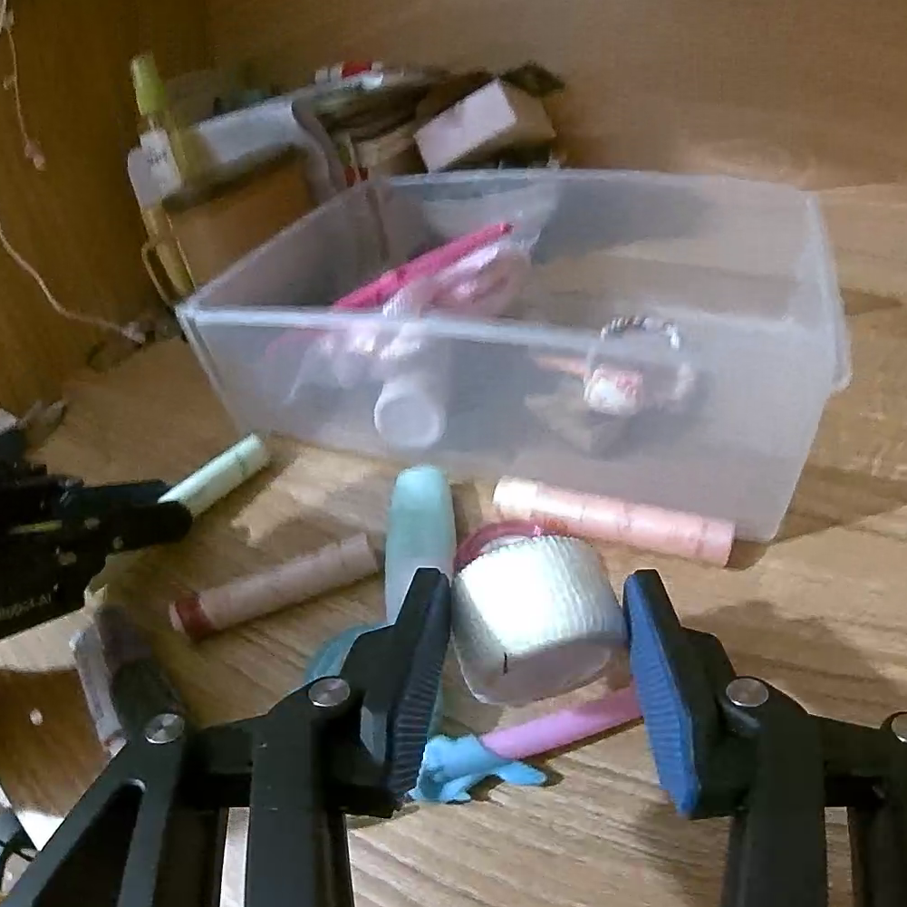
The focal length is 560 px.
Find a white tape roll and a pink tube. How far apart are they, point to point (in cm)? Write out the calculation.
White tape roll: pixel (535, 619), depth ≈ 10.7 cm
Pink tube: pixel (616, 524), depth ≈ 18.1 cm
Offset in the image plane ≈ 2.9 cm
Depth offset = 18.1 - 10.7 = 7.4 cm
Straight-line distance = √(offset in the image plane² + depth offset²) = √(2.9² + 7.4²) = 7.9 cm
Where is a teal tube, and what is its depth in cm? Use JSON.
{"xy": [421, 537], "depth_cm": 18.4}
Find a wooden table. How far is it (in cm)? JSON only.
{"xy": [906, 664], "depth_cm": 13.6}
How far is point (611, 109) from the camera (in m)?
0.335
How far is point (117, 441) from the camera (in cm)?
28.0
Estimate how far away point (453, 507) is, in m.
0.208
